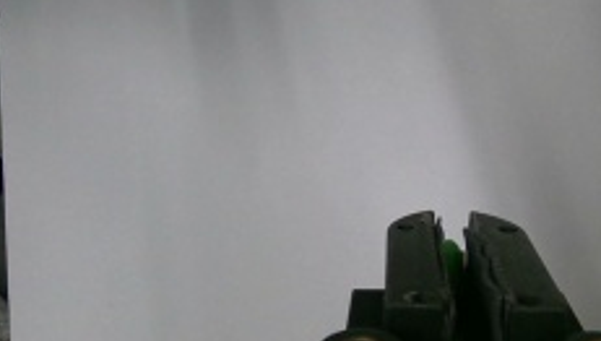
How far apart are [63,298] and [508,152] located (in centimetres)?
18.3

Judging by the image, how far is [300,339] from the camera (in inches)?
7.85

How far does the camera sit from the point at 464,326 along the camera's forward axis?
3.36 inches

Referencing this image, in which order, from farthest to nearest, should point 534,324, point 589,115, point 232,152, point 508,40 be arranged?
point 232,152
point 508,40
point 589,115
point 534,324

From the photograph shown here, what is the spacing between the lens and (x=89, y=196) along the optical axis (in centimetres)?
25.4

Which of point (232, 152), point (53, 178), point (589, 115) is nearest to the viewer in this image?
point (589, 115)

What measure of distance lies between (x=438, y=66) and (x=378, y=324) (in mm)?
160

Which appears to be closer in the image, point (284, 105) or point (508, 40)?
point (508, 40)

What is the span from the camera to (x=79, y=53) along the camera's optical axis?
286mm

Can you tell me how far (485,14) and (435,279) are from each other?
173 millimetres

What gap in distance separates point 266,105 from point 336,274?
0.079 meters

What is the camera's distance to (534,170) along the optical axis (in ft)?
0.629

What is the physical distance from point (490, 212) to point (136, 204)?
5.61 inches

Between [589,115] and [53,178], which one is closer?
[589,115]

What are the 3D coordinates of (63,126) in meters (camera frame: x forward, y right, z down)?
(0.273, -0.103, -0.019)

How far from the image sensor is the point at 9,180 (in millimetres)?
270

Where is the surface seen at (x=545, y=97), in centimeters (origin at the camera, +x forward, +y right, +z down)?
(20.1, 9.0, -2.7)

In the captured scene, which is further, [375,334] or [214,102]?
[214,102]

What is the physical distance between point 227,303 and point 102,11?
0.159m

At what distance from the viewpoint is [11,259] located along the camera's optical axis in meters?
0.254

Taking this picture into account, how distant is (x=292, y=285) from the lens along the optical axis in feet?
0.682

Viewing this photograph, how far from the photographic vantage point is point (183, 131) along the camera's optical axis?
0.823 ft

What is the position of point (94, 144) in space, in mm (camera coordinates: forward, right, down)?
(264, -87, -11)
